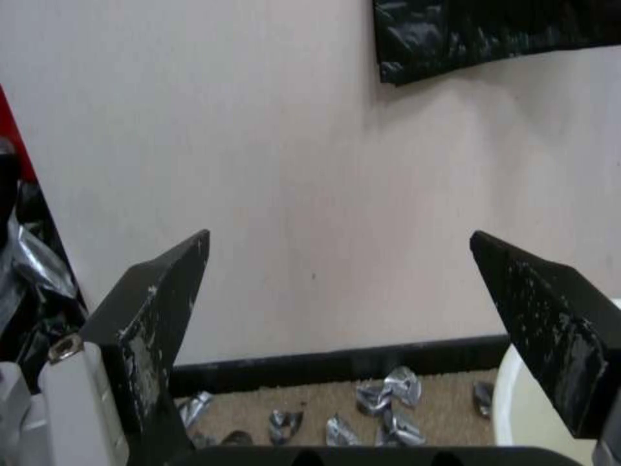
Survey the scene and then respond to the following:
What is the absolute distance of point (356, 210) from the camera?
0.449m

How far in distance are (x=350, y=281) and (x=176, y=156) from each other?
0.930ft

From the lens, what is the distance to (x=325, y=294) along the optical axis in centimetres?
50.2

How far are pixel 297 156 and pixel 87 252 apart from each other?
33.5 cm

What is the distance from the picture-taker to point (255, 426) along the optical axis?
507 millimetres

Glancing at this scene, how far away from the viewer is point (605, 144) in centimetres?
40.5

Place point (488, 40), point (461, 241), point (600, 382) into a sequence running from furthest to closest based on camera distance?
point (461, 241) > point (488, 40) > point (600, 382)

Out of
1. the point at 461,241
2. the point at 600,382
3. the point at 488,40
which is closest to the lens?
the point at 600,382

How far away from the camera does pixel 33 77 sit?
1.262 ft

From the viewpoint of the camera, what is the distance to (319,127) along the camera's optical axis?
0.407 metres

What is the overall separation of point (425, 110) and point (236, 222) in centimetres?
27.8

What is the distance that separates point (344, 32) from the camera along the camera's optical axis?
366 millimetres

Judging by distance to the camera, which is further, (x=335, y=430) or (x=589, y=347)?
(x=335, y=430)

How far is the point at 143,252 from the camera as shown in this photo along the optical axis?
473 millimetres

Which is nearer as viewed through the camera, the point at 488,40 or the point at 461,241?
the point at 488,40

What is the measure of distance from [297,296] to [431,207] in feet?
0.735

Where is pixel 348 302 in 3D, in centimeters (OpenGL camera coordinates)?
(6.0, -8.2, -50.7)

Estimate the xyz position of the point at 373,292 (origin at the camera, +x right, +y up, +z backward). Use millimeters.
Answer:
(99, -69, -500)

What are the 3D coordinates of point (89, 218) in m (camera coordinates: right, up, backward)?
(-0.319, 0.018, -0.453)

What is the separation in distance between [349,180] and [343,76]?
0.102m

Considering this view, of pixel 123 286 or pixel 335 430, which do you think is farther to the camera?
pixel 335 430

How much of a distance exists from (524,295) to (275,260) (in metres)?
0.402

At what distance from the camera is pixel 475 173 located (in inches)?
16.70
